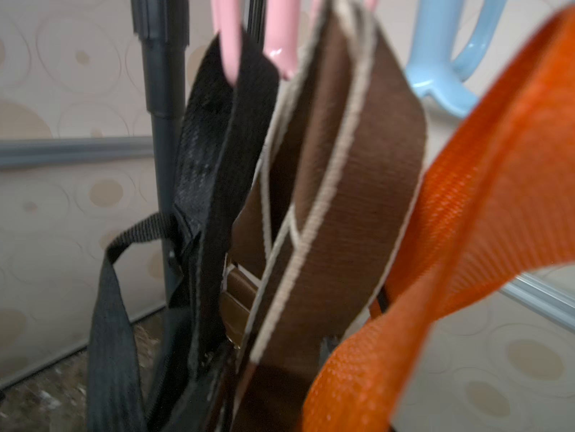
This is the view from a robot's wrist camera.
Would the gripper have to move left or right to meet the black bag near <189, 402>?
Answer:
left
